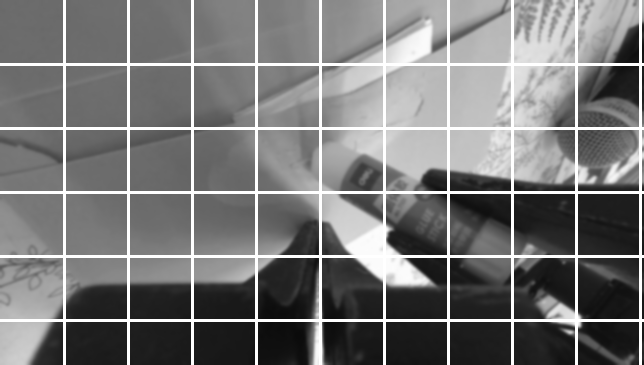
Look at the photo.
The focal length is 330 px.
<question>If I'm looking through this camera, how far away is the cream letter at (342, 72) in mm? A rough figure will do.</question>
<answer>Roughly 122 mm from the viewpoint.</answer>
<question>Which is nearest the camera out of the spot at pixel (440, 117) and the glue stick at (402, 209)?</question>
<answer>The glue stick at (402, 209) sits closer.</answer>
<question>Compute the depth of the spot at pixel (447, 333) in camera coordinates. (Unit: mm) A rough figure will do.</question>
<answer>31 mm, roughly.</answer>
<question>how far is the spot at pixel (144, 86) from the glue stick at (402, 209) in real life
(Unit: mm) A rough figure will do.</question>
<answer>About 84 mm, straight-line.</answer>
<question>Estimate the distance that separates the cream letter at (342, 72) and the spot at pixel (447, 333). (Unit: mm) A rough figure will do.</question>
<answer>Close to 108 mm.</answer>
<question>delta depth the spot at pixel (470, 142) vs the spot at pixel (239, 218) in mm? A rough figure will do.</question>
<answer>I'd say 70 mm.</answer>
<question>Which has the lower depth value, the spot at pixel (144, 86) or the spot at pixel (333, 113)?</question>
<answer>Closer: the spot at pixel (144, 86)</answer>
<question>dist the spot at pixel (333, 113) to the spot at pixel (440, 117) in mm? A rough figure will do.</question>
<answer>Around 70 mm, point to point.</answer>
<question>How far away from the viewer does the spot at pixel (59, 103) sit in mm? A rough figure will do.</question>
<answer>81 mm.</answer>
